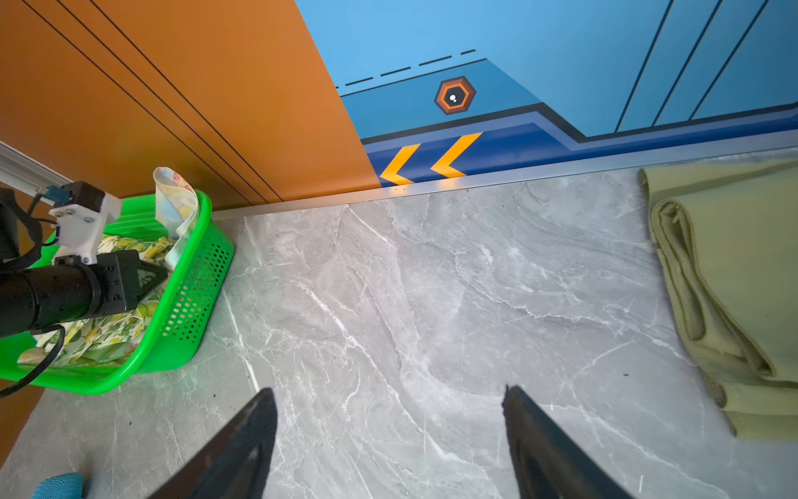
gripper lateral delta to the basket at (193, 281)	left: 27.7 cm
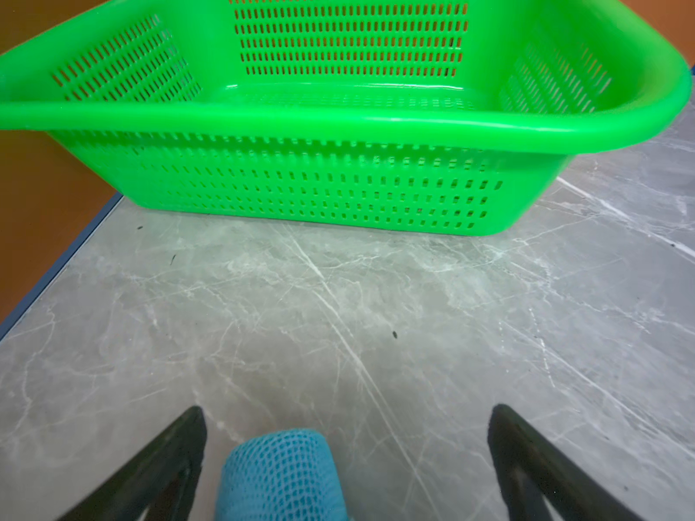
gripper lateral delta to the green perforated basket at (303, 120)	left: 1.9 cm
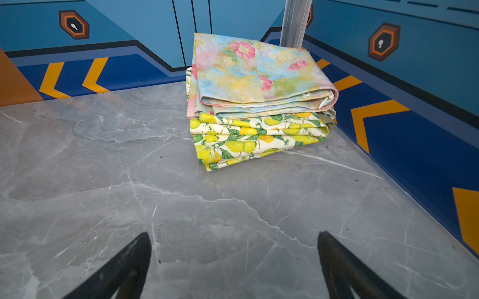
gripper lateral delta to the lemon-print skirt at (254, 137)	right: 2.4 cm
